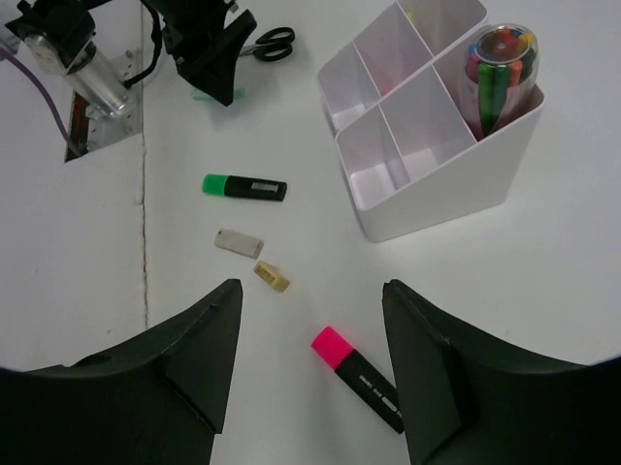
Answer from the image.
Question: Give me the side offset to the beige eraser near (270, 273), measured from the fingertips.
Answer: Probably 1.7 inches left.

Question: What advance is still needed to bring the fingertips level with the beige eraser near (270, 273)?
Answer: Approx. 5.5 inches.

Question: do i go right to grab the white six-compartment organiser near (419, 139)?
Answer: yes

Question: How much further along its pointing direction must the tool tip go to reach the level of the white six-compartment organiser near (419, 139)?
Answer: Looks like 10.2 inches.

